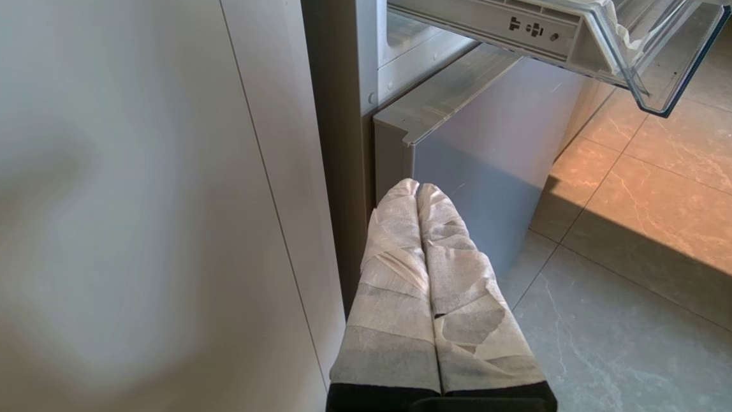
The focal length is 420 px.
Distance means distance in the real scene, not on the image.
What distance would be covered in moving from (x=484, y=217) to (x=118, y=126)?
563 mm

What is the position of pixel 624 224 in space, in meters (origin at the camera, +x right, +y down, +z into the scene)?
(0.826, 0.060, 1.309)

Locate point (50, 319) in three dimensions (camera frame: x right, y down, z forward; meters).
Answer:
(-0.203, 0.073, 0.273)

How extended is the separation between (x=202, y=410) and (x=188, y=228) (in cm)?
24.9

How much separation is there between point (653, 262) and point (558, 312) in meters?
0.369

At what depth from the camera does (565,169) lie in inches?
58.82

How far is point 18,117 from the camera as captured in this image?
21.3 cm

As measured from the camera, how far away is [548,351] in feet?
3.402

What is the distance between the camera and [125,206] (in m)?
0.279

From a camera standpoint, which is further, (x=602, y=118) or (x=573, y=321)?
(x=602, y=118)

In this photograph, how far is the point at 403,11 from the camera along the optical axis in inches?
15.76

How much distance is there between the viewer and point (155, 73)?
25.3 centimetres

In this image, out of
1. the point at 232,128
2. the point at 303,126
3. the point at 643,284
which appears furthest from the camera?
the point at 643,284

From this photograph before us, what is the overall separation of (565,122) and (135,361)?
2.783 ft

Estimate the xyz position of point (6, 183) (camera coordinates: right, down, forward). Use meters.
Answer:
(-0.185, -0.011, 0.221)

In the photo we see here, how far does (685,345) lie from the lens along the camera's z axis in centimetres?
103.2

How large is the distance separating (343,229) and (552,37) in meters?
0.323

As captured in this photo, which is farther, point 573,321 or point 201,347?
point 573,321

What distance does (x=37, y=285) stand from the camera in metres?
0.257

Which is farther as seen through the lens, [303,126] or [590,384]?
[590,384]

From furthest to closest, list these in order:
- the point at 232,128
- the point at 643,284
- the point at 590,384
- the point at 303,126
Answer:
the point at 643,284, the point at 590,384, the point at 303,126, the point at 232,128

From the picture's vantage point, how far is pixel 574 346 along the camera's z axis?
104.2 centimetres

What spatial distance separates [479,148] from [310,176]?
0.226m
